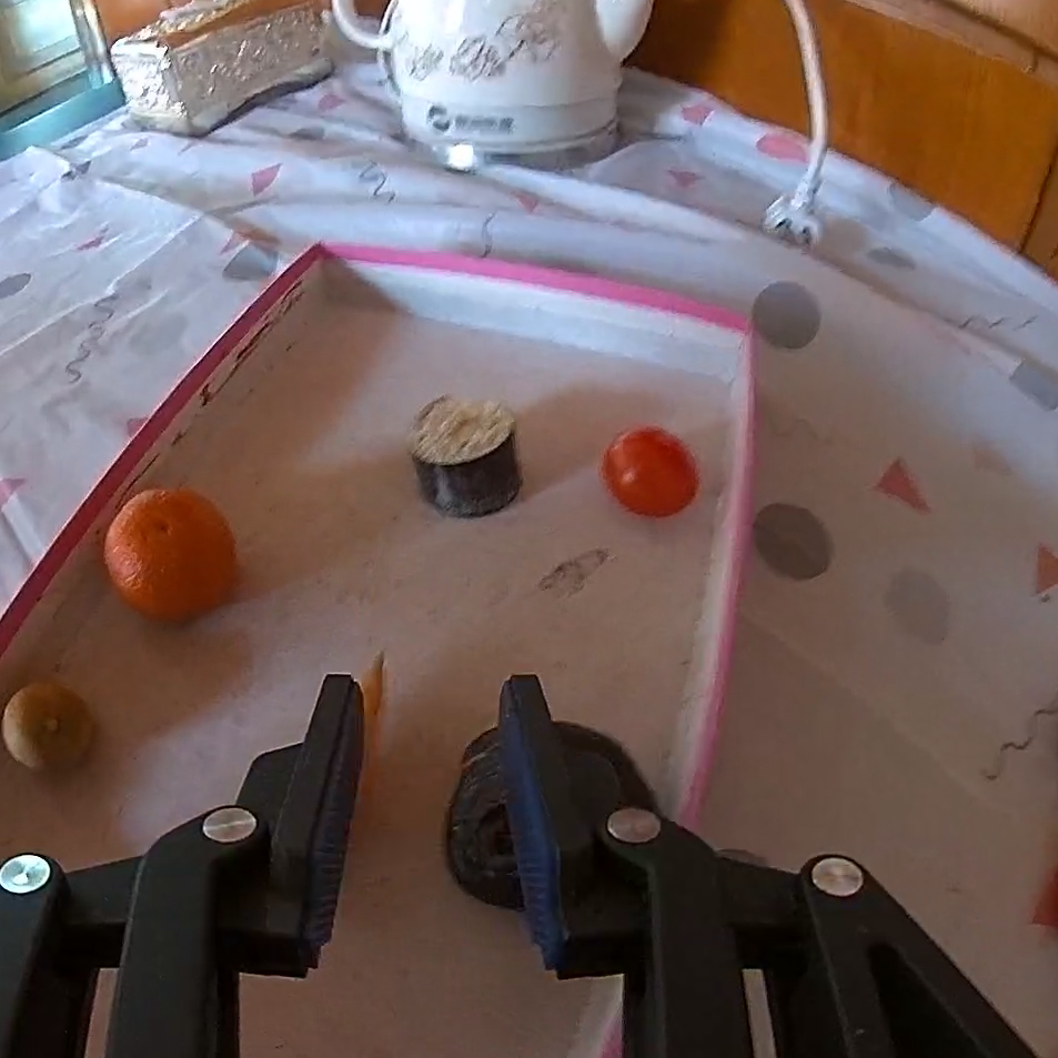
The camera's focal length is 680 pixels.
### Suppose a toy car drives from the tissue box seen at 223,56 straight to the photo's left side. Does it have to cross the middle of the photo?
no

### Relative to the tissue box seen at 223,56, is the camera's pointing error a leftward one?
no

### If the small yellow-brown fruit seen at 48,724 had been mistakenly moved to exactly where the white kettle is, which way would it need to go back in the image, right or left?
left

### Someone behind the camera is looking at the small yellow-brown fruit seen at 48,724. Which way should they turn their head to see the dark cut stub, left or right?
right

### To narrow the gap between the dark cut stub and the small tomato seen at 651,469 by nudging only the small tomato seen at 651,469, which side of the small tomato seen at 651,469 do you touch, left or right, in the camera's view?
right

### Which way should the pink-rimmed cardboard tray seen at 734,538 slide to reach the nearer side edge of the photo, left or right?
right

